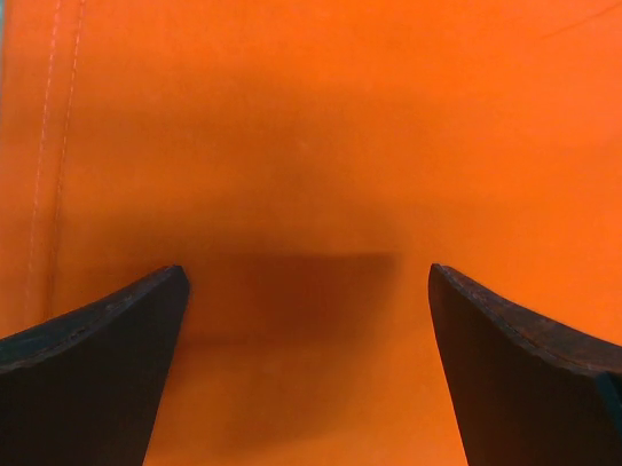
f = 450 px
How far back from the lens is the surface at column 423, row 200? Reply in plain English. The distance between the lens and the surface at column 423, row 200 is 17 cm.
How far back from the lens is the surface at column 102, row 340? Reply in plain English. The distance between the lens and the surface at column 102, row 340 is 10 cm.
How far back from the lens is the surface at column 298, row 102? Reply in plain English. The distance between the lens and the surface at column 298, row 102 is 15 cm.
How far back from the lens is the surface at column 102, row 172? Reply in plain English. The distance between the lens and the surface at column 102, row 172 is 14 cm.
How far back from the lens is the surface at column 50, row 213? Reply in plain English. The distance between the lens and the surface at column 50, row 213 is 14 cm.
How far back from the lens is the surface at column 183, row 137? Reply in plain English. The distance between the lens and the surface at column 183, row 137 is 14 cm.
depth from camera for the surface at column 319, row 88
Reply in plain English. Relative to the camera, the surface at column 319, row 88 sits at a depth of 15 cm.
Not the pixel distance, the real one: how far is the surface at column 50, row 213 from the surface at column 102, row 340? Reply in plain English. In the real scene, the surface at column 50, row 213 and the surface at column 102, row 340 are separated by 6 cm, point to point.
